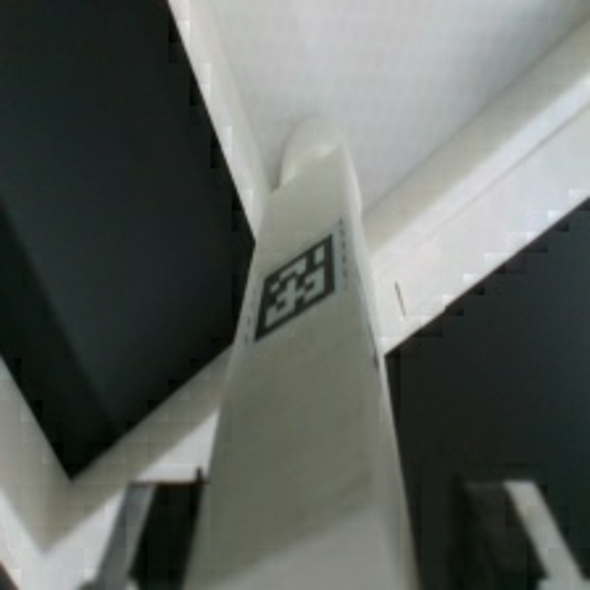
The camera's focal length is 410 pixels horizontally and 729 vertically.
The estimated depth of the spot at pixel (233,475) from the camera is 0.082 m.
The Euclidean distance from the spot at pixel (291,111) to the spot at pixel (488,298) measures 0.112 m.
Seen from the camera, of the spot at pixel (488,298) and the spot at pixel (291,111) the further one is the spot at pixel (488,298).
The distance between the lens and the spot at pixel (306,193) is 0.137 m.
